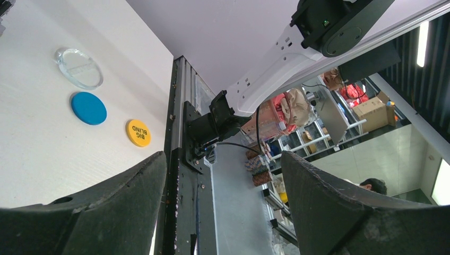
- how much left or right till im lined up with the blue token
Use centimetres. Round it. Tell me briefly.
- About 19cm to the left.
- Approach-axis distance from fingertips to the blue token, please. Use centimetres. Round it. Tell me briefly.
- 15cm more.
